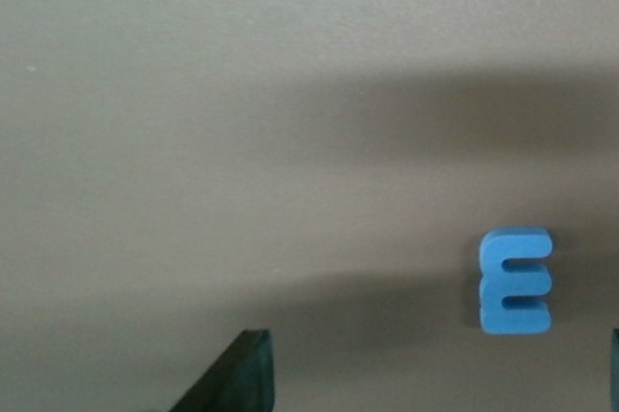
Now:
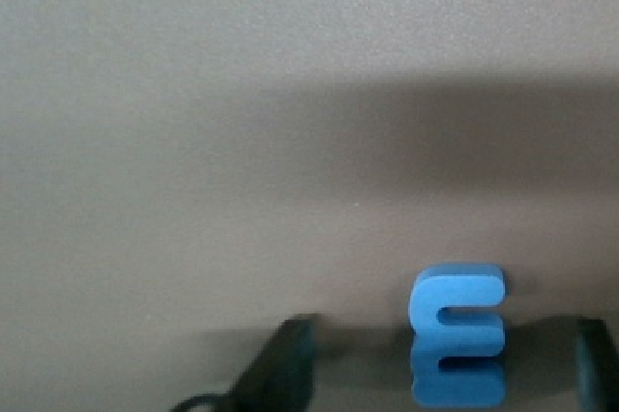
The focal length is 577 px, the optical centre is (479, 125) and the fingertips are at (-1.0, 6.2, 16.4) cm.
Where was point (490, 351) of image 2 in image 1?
[541, 292]
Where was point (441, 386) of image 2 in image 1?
[504, 318]
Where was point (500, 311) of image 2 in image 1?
[549, 262]
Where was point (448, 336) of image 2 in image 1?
[509, 280]
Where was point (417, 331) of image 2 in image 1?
[486, 276]
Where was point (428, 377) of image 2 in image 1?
[493, 311]
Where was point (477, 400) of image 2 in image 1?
[532, 328]
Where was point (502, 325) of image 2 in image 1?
[549, 272]
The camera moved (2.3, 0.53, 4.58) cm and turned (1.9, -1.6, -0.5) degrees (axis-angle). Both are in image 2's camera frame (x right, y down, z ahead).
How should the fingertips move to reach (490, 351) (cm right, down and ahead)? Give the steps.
Same point in image 1: (541, 292)
Lens distortion: small
Without the rotation = (541, 292) rotated by (-1.9, 1.6, 0.5) degrees = (557, 314)
Shift in x = 557 - 490 = 67 px
Pixels from centre = 557 - 479 = 78 px
Depth = (focal length · move right - pixels from centre · move ahead) / shift = (577 · 2.3 - 78 · 4.58) / 67 = (1327.1 - 357.24) / 67 = 969.86 / 67 = 14.5 cm
Right of the camera = (x - centre x) · depth / focal length = (490 - 479) · 14.5 / 577 = 0.3 cm
Down from the camera = (y - centre y) · depth / focal length = (351 - 125) · 14.5 / 577 = 5.7 cm
Offset = (right, down, depth) - fingertips = (0.3, 5.7, 14.5) - (-1.0, 6.2, 16.4) = (1.3, -0.5, -1.9) cm
Between the fingers? yes
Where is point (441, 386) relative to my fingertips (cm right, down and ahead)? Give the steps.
Same point in image 1: (504, 318)
Lens distortion: small
Without the rotation = (504, 318) rotated by (-1.9, 1.6, 0.5) degrees = (519, 340)
Shift in x = 519 - 441 = 78 px
Pixels from centre = 519 - 479 = 40 px
Depth = (focal length · move right - pixels from centre · move ahead) / shift = (577 · 2.3 - 40 · 4.58) / 78 = (1327.1 - 183.2) / 78 = 1143.9 / 78 = 14.7 cm
Right of the camera = (x - centre x) · depth / focal length = (441 - 479) · 14.7 / 577 = -1.0 cm
Down from the camera = (y - centre y) · depth / focal length = (386 - 125) · 14.7 / 577 = 6.6 cm
Offset = (right, down, depth) - fingertips = (-1.0, 6.6, 14.7) - (-1.0, 6.2, 16.4) = (0.0, 0.4, -1.7) cm
Between the fingers? yes
